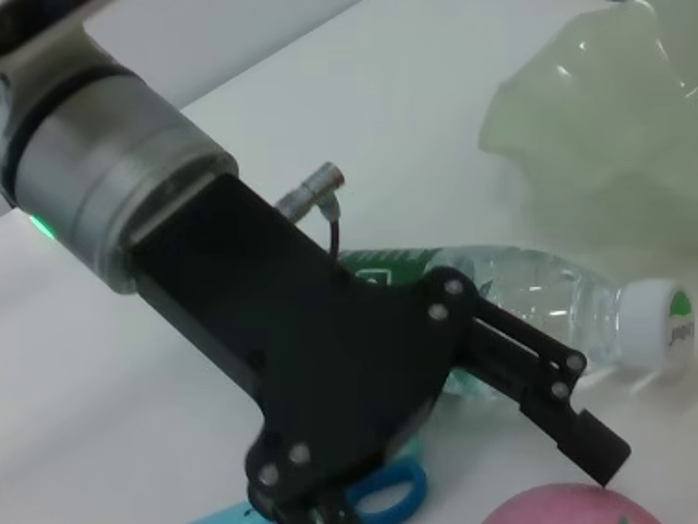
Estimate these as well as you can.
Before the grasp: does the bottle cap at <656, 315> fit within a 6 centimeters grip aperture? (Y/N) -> Y.
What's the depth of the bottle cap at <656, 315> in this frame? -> 15.5 inches.
